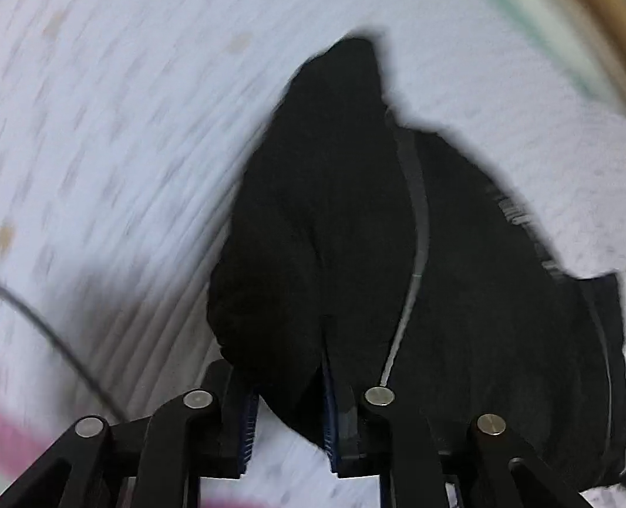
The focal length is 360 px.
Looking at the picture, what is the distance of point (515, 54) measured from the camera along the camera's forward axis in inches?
26.12

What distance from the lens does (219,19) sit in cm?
34.7

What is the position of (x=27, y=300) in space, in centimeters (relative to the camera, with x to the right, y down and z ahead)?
(-19.7, 3.6, 19.5)

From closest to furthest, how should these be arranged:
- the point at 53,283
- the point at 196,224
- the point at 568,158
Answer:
the point at 53,283 < the point at 196,224 < the point at 568,158

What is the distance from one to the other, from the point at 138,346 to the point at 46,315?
0.072 m

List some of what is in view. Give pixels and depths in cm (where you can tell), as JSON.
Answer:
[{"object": "white dotted bedsheet", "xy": [76, 79], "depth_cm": 25.1}, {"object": "black fabric garment", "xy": [393, 242]}, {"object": "bed", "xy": [36, 67]}]

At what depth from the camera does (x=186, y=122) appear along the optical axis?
0.951ft

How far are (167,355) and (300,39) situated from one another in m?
0.384

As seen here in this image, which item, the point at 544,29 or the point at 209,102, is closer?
the point at 209,102

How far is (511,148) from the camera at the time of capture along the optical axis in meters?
0.560

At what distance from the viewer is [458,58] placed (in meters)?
0.557

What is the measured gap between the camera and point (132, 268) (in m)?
0.240

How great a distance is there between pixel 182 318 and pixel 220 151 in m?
0.145

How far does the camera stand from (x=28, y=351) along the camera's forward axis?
0.621ft

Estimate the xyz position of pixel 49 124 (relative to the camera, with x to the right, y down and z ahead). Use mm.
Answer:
(-220, -106, 230)

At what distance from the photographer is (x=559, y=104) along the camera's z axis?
704 millimetres

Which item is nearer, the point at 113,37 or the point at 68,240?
the point at 68,240

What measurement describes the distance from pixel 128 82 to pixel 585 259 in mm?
840
